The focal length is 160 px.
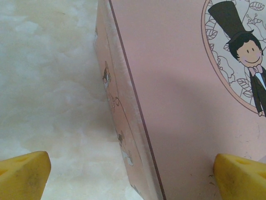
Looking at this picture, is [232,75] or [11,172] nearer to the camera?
[11,172]

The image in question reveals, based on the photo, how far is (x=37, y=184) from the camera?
8.4cm

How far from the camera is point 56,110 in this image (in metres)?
0.158

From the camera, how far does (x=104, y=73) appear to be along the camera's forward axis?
15.2 centimetres

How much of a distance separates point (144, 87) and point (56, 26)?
0.471ft

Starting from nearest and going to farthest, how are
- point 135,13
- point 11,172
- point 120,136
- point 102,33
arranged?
1. point 11,172
2. point 135,13
3. point 102,33
4. point 120,136

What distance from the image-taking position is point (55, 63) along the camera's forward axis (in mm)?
167

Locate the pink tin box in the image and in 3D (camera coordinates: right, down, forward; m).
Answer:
(187, 104), at (0.033, 0.002, 0.093)

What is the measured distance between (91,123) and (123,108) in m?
0.067

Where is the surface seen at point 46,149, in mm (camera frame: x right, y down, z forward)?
(-77, 44, 149)

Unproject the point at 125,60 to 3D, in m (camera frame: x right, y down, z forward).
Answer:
(-0.002, -0.022, 0.089)

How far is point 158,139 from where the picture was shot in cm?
8.3

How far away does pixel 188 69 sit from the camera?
0.099m

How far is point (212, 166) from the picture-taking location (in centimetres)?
9.1

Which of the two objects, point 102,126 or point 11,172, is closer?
point 11,172

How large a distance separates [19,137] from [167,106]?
0.136m

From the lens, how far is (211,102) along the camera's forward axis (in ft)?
0.323

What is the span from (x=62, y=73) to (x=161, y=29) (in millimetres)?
112
